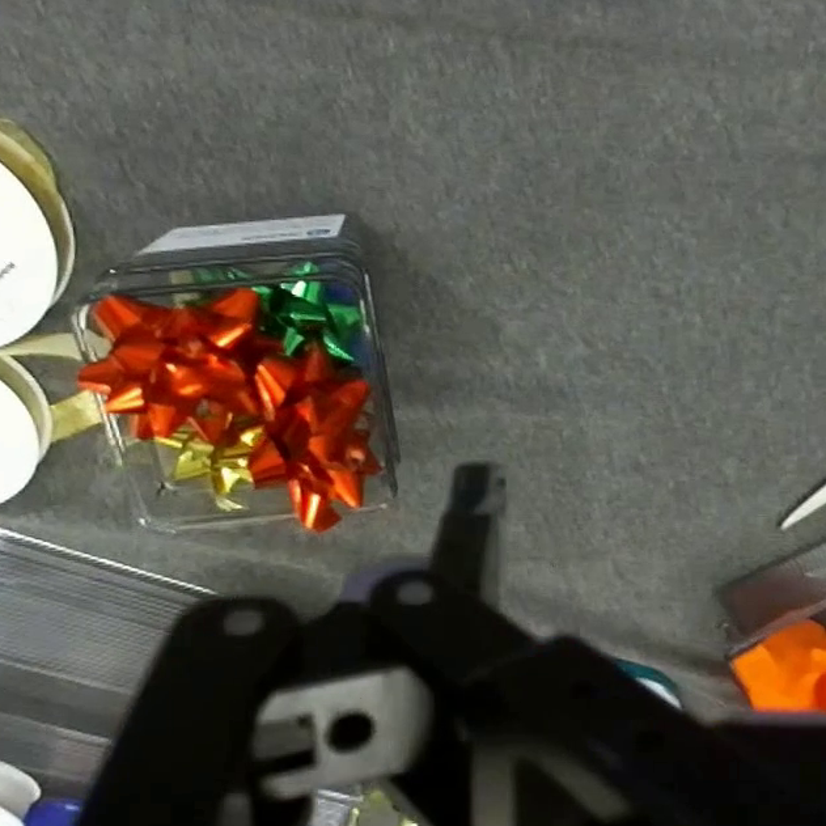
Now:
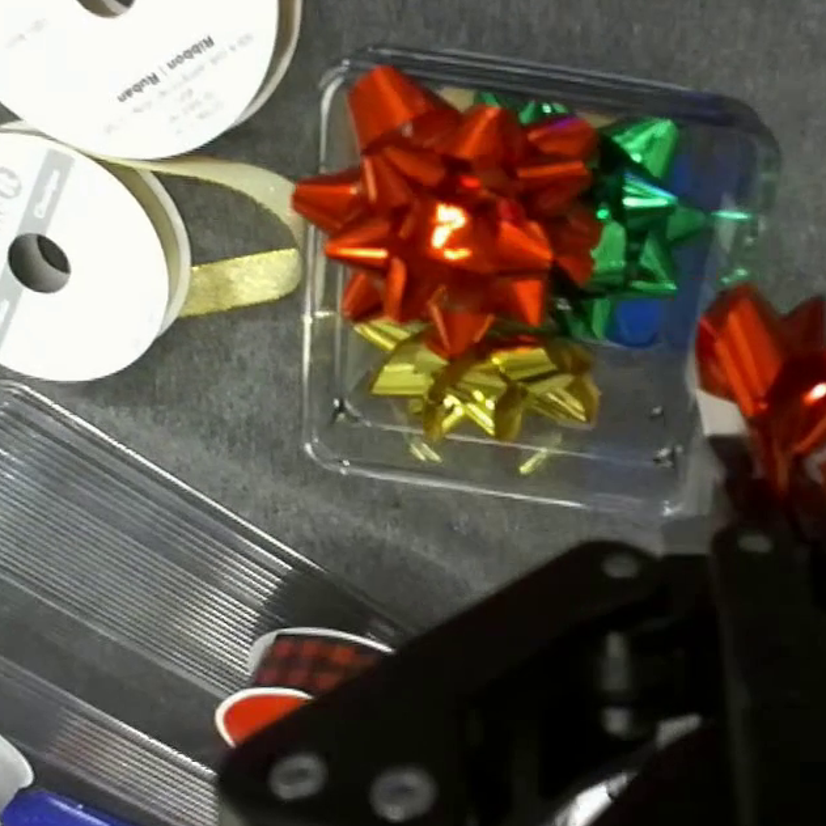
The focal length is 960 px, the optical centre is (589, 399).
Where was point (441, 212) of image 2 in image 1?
[170, 368]
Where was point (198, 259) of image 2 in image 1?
[52, 400]
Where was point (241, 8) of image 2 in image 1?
[26, 239]
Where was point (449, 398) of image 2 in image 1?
[224, 469]
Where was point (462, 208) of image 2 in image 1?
[181, 365]
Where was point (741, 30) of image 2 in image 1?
[374, 167]
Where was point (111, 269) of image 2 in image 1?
out of view
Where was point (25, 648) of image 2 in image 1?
[9, 701]
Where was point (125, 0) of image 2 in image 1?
out of view
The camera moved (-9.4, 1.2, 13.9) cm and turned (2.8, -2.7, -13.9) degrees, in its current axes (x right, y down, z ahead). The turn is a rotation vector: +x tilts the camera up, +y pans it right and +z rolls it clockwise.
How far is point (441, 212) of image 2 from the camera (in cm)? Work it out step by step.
Same point in image 1: (170, 368)
Lens distortion: small
Corrected for the turn = (170, 368) rotated by (-2.8, 2.7, 13.9) degrees = (237, 322)
Shift in x = 237 - 441 = -204 px
Pixels from centre = 237 - 589 = -352 px
Depth = (focal length * move right - pixels from centre * move ahead) / shift = (960 * (-9.4) - (-352) * 13.9) / (-204) = (-9024 - (-4892.8)) / (-204) = -4131.2 / (-204) = 20.3 cm
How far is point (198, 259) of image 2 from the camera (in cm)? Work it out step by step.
Same point in image 1: (52, 400)
Lens distortion: small
Corrected for the turn = (52, 400) rotated by (-2.8, 2.7, 13.9) degrees = (120, 326)
Shift in x = 120 - 198 = -78 px
Pixels from centre = 120 - 589 = -469 px
Depth = (focal length * move right - pixels from centre * move ahead) / shift = (960 * (-9.4) - (-469) * 13.9) / (-78) = (-9024 - (-6519.1)) / (-78) = -2504.9 / (-78) = 32.1 cm
